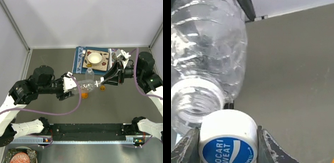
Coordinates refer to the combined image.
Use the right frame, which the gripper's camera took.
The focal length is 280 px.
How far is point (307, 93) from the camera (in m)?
0.60
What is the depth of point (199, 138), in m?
0.13
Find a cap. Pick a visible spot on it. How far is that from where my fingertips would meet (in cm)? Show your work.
Where the fingertips would meet: at (230, 135), depth ≈ 14.9 cm
Cap: at (228, 146), depth ≈ 13.1 cm
Forward = object depth − fingertip depth = 13.1 − 14.9 = -1.8 cm
Right of the fingertips ≈ 0.0 cm
Down from the fingertips ≈ 0.3 cm
Straight-line distance = √(forward² + right² + down²) = √((-1.8)² + 0.0² + 0.3²) = 1.8 cm
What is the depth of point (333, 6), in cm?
74.8
